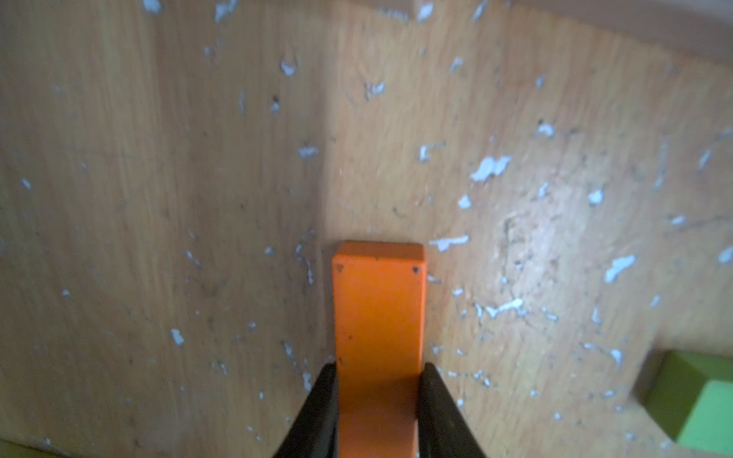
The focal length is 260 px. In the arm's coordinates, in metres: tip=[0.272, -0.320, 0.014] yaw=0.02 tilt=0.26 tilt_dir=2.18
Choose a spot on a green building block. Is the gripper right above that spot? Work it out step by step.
Green building block: pixel (675, 395)
Going straight down, the gripper lands at: (375, 377)
Error right in the picture ≈ 0.095 m
Error up in the picture ≈ 0.007 m (measured parallel to the ground, though from here the point appears below the landing spot)
Picture right, in the arm's axes = (cos(yaw), sin(yaw)) = (cos(0.02), sin(0.02)) = (1.000, 0.020)
Picture up, in the arm's axes = (-sin(yaw), cos(yaw)) = (-0.020, 1.000)
Move = error right × picture right + error up × picture up = 0.095 × (1.000, 0.020) + 0.007 × (-0.020, 1.000) = (0.095, 0.009) m
New position = tip + move = (0.272, -0.320) + (0.095, 0.009) = (0.367, -0.311) m
Length of the move = √(0.095² + 0.009²) = 0.095 m
Lined up (within 0.02 m)? 0.095 ≥ 0.02, so no
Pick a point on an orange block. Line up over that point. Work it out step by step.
Orange block: pixel (380, 274)
Going straight down, the gripper lands at: (375, 377)
Error right in the picture ≈ 0.004 m
Error up in the picture ≈ 0.044 m
Picture right, in the arm's axes = (cos(yaw), sin(yaw)) = (cos(0.02), sin(0.02)) = (1.000, 0.020)
Picture up, in the arm's axes = (-sin(yaw), cos(yaw)) = (-0.020, 1.000)
Move = error right × picture right + error up × picture up = 0.004 × (1.000, 0.020) + 0.044 × (-0.020, 1.000) = (0.003, 0.044) m
New position = tip + move = (0.272, -0.320) + (0.003, 0.044) = (0.275, -0.276) m
Length of the move = √(0.003² + 0.044²) = 0.044 m
Lined up before the move (within 0.02 m)? 0.044 ≥ 0.02, so no
